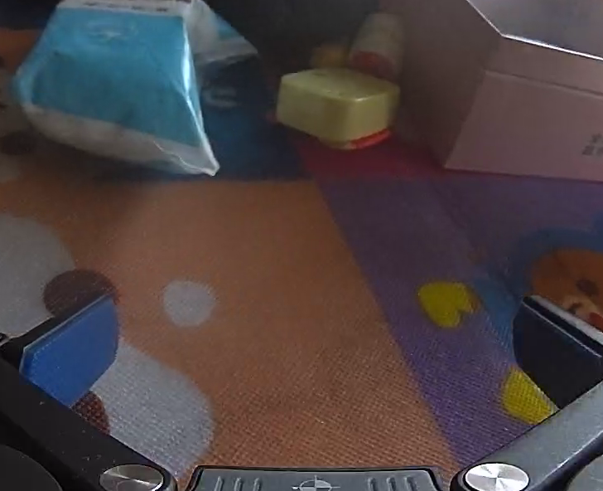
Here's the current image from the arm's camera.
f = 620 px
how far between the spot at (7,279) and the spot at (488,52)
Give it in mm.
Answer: Measured point to point, the spot at (7,279) and the spot at (488,52) are 200 millimeters apart.
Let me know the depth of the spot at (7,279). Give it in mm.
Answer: The distance between the lens and the spot at (7,279) is 176 millimeters.
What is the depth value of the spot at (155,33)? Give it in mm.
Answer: From the lens, the spot at (155,33) is about 209 millimeters away.
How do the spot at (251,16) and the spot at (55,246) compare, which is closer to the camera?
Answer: Out of the spot at (251,16) and the spot at (55,246), closest to the camera is the spot at (55,246).
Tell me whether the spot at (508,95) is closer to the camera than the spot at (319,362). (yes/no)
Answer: No.
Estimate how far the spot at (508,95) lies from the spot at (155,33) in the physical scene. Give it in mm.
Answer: As the crow flies, the spot at (155,33) to the spot at (508,95) is 149 millimeters.
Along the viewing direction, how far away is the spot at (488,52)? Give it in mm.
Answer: Relative to the camera, the spot at (488,52) sits at a depth of 238 millimeters.
